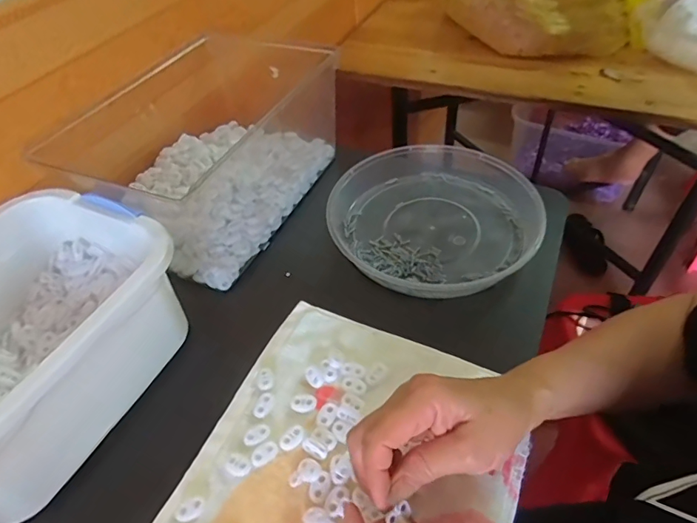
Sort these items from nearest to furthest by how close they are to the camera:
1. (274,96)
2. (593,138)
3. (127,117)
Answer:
(127,117) → (274,96) → (593,138)

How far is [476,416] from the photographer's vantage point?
0.275m

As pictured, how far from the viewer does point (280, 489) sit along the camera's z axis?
1.141ft

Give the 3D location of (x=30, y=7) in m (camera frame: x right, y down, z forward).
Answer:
(-0.297, -0.237, 0.433)

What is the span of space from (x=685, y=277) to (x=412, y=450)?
1.548m

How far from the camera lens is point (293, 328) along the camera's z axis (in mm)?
443

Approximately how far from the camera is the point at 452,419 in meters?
0.283

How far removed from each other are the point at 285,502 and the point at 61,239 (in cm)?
33.2

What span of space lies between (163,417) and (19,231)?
0.750 feet

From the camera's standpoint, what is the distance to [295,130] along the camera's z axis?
2.143ft

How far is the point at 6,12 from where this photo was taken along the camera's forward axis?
417 millimetres

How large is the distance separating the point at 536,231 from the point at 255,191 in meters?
0.330

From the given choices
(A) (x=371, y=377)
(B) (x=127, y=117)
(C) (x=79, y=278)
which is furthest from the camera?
(B) (x=127, y=117)

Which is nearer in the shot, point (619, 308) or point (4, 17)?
point (4, 17)

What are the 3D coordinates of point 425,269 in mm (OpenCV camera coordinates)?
(82, 9, 483)

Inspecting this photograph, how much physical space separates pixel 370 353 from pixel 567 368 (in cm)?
16.7

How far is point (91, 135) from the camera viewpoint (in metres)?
0.481

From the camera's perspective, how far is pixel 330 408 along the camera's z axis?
38.2 centimetres

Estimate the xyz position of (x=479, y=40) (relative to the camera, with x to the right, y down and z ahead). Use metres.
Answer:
(0.263, -0.441, 0.896)

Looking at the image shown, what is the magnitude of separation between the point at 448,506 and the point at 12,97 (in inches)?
20.70

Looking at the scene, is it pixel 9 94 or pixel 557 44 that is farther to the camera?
pixel 557 44

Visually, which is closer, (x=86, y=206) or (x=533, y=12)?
(x=86, y=206)

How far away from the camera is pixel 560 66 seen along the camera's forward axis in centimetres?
80.6
